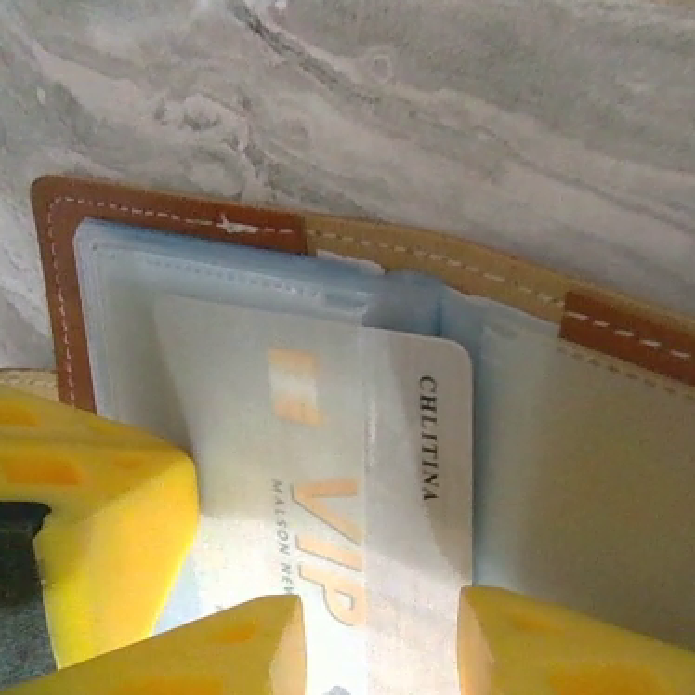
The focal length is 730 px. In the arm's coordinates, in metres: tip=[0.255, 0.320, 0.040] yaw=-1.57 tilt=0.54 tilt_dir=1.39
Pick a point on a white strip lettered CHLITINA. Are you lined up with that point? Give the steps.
White strip lettered CHLITINA: pixel (419, 461)
Where the gripper would land: (419, 578)
Gap right in the image ~ 0.000 m
Gap up in the image ~ 0.019 m
Image right, in the arm's axes = (cos(yaw), sin(yaw)) = (cos(-1.57), sin(-1.57)) = (0.001, -1.000)
Image up, in the arm's axes = (-sin(yaw), cos(yaw)) = (1.000, 0.001)
Move = gap right * image right + gap up * image up = 0.000 * (0.001, -1.000) + 0.019 * (1.000, 0.001) = (0.019, 0.000) m
New position = tip + move = (0.255, 0.320) + (0.019, 0.000) = (0.274, 0.320) m
Length of the move = sqrt(0.019**2 + 0.000**2) = 0.019 m
Lined up (within 0.02 m)? 0.019 < 0.02, so yes
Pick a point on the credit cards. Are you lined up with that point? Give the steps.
Credit cards: pixel (242, 443)
Where the gripper would land: (419, 578)
Gap right in the image ~ -0.032 m
Gap up in the image ~ 0.013 m
Image right, in the arm's axes = (cos(yaw), sin(yaw)) = (cos(-1.57), sin(-1.57)) = (0.001, -1.000)
Image up, in the arm's axes = (-sin(yaw), cos(yaw)) = (1.000, 0.001)
Move = gap right * image right + gap up * image up = -0.032 * (0.001, -1.000) + 0.013 * (1.000, 0.001) = (0.013, 0.032) m
New position = tip + move = (0.255, 0.320) + (0.013, 0.032) = (0.268, 0.352) m
Length of the move = sqrt(0.013**2 + 0.032**2) = 0.035 m
Lined up (within 0.02 m)? 0.035 >= 0.02, so no
